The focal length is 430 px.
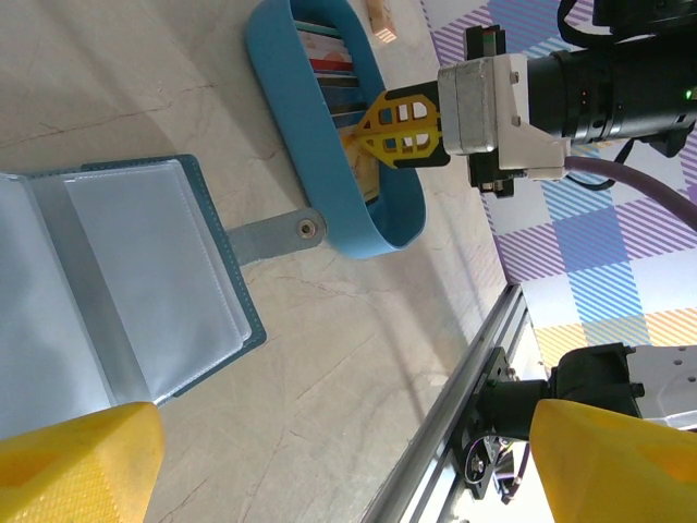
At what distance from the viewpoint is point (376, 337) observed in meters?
0.329

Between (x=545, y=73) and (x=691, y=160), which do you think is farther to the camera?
(x=691, y=160)

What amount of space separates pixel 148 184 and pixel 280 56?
12.1cm

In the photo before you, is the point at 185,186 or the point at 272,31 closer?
the point at 185,186

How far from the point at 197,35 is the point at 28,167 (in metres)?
0.132

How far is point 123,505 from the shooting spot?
78 mm

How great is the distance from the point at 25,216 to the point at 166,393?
83mm

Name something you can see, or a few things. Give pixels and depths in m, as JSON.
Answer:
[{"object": "table", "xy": [132, 65], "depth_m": 0.205}, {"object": "card holder", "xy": [132, 274], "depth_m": 0.173}, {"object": "blue tray", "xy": [317, 163], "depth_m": 0.269}]

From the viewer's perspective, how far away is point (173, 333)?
0.596 ft

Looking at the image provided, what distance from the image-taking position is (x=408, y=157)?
283 mm

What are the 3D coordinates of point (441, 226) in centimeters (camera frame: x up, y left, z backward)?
(4.2, -11.4, -49.2)

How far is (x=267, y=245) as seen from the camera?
22.6cm

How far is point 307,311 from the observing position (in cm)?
27.0

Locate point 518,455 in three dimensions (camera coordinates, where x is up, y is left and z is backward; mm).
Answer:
(-235, -216, -518)

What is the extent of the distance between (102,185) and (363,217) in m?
0.148

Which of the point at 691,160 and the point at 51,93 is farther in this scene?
the point at 691,160

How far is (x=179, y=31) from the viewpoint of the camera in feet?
0.765

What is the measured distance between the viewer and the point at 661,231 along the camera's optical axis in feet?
2.011
